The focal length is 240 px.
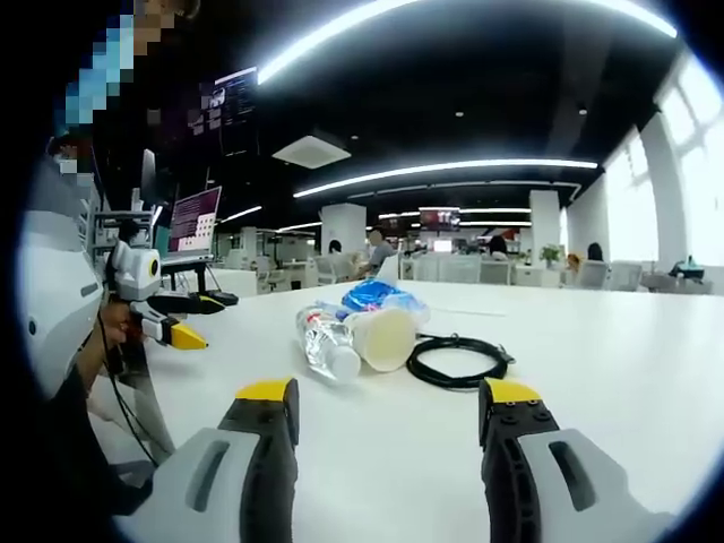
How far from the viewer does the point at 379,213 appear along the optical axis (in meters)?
5.50

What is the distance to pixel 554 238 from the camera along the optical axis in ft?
14.26

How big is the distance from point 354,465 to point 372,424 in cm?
4.9

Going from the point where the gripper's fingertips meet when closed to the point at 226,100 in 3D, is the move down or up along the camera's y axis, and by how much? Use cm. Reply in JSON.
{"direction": "up", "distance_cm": 69.0}

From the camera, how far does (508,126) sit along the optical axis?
2.68 metres

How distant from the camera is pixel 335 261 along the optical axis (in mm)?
3727

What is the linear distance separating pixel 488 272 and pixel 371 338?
247.0 centimetres

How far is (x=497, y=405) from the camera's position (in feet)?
0.25

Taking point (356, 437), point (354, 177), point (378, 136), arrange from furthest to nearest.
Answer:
point (354, 177), point (378, 136), point (356, 437)

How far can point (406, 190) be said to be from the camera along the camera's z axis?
17.213 feet

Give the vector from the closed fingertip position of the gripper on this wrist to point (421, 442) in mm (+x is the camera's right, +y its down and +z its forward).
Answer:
(16, 69, 18)

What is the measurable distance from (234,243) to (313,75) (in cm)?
424.5

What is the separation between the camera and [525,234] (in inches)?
190.92

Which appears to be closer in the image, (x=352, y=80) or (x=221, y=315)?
(x=221, y=315)

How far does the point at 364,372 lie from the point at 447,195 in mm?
5475

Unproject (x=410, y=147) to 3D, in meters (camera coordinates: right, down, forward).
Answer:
(0.432, -2.154, 3.619)

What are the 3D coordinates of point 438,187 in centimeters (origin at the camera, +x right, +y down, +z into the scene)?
(120.5, -197.3, 501.7)

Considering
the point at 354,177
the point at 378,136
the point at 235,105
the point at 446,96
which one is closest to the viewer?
the point at 235,105

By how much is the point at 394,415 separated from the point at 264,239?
18.033ft

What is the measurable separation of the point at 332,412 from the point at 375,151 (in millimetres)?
4175

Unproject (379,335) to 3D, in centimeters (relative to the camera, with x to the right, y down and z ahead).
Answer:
(-0.6, 6.9, 27.1)

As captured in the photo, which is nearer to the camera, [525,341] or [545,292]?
[525,341]

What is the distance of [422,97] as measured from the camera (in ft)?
7.58

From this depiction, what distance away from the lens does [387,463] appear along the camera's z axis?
12.5 cm

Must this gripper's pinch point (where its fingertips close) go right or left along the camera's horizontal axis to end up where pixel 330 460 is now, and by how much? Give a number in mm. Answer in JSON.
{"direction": "left", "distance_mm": 48}

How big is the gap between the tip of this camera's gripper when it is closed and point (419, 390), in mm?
118

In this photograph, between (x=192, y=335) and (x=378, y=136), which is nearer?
(x=192, y=335)
